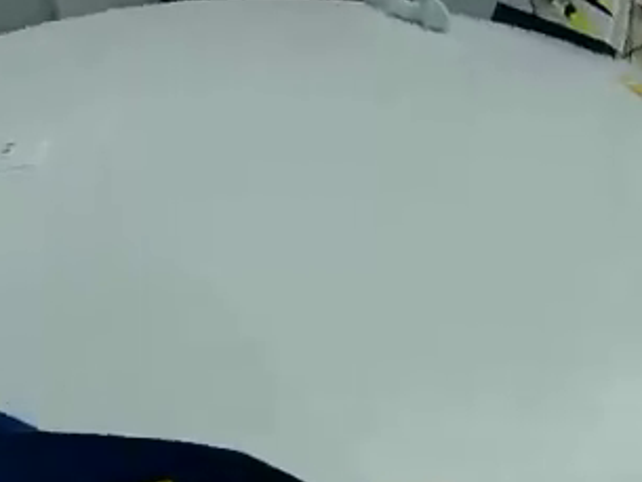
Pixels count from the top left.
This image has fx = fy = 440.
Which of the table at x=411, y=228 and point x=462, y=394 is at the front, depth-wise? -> Point x=462, y=394, by the look of it.
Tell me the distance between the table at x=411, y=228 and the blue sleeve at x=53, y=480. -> My estimate is 21.4 centimeters.
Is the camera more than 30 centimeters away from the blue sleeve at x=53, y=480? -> no
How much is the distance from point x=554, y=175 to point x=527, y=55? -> 47.2 centimeters or so.
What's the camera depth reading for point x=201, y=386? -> 16.1 centimeters, roughly.
